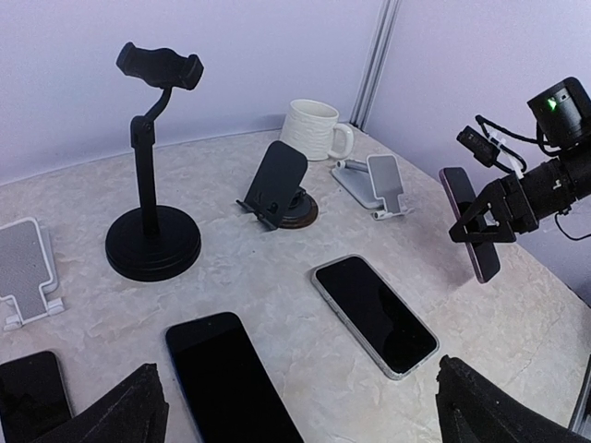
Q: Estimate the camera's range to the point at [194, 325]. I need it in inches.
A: 10.8 inches.
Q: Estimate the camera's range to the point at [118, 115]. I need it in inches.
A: 18.4 inches.
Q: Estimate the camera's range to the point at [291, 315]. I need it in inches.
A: 12.4 inches.
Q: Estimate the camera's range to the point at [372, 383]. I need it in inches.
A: 10.5 inches.
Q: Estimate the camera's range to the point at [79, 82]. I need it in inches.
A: 15.4 inches.
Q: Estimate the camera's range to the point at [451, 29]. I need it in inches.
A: 22.0 inches.
